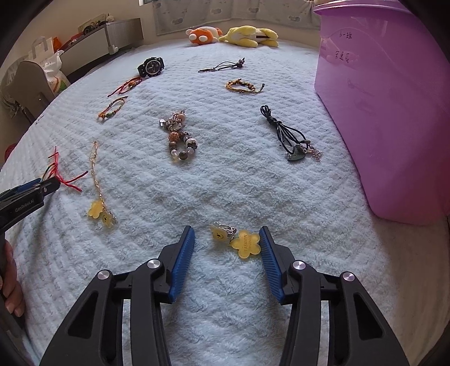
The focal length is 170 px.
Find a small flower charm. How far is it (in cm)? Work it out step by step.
Position in the image: (246, 243)
Opposite edges: (238, 250), (258, 234)
Size in the image = sqrt((258 - 238)^2 + (250 - 234)^2) = 26 px
Actual size: about 1.8 cm
Depth = focal length * actual size / size in the image = 170 * 1.8 / 26 = 11.8 cm
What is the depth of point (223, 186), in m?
0.140
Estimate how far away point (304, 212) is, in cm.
12.6
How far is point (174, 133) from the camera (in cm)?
16.6
